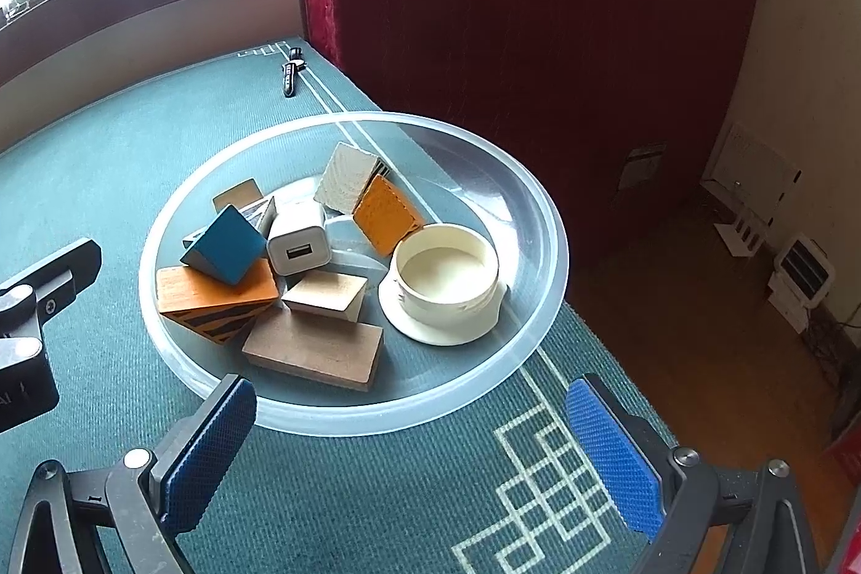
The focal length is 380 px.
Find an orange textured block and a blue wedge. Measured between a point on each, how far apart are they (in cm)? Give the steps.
Orange textured block: at (387, 215), depth ≈ 18.5 cm
Blue wedge: at (227, 243), depth ≈ 15.9 cm
Gap in the image plane ≈ 7.4 cm
Depth gap = 18.5 − 15.9 = 2.6 cm
Distance = √(gap in the image plane² + depth gap²) = √(7.4² + 2.6²) = 7.8 cm
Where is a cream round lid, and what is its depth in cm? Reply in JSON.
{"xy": [449, 283], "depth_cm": 18.6}
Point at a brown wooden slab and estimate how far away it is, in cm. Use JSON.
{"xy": [316, 348], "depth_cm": 15.7}
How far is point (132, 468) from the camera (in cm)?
5.8
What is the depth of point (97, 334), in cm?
16.3
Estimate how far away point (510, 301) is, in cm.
19.2
